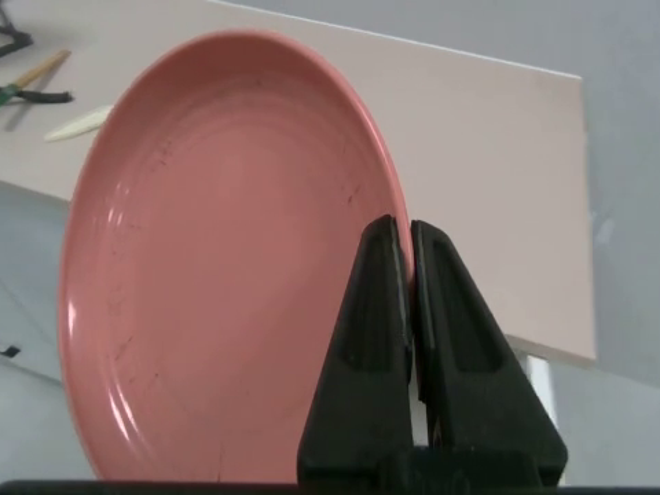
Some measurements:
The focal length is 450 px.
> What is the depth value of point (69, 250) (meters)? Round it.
The camera is 0.20 m from point (69, 250).
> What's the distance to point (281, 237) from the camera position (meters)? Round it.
Looks like 0.17 m.
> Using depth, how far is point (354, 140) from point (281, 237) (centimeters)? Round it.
It's about 5 cm.
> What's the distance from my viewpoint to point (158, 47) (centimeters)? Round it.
Depth: 81 cm.
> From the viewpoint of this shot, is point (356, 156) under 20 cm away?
yes
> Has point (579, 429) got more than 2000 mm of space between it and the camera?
no
